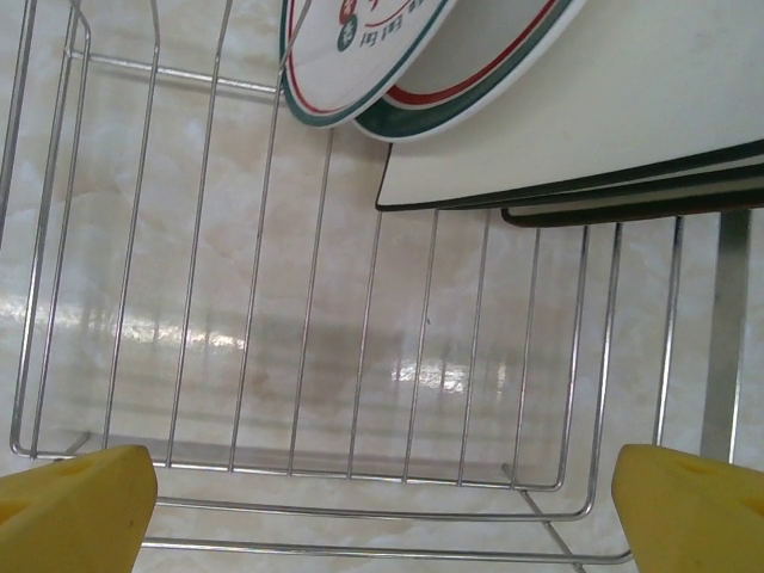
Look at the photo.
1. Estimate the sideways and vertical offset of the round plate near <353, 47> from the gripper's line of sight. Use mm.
Left by 12 mm / up by 80 mm
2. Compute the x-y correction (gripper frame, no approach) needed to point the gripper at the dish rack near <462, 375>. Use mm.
Right by 48 mm / down by 93 mm
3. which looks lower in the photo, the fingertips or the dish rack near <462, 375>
The fingertips
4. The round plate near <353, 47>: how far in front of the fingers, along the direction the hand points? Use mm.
160 mm
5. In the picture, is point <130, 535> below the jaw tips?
Yes
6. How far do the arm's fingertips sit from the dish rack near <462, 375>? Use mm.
191 mm
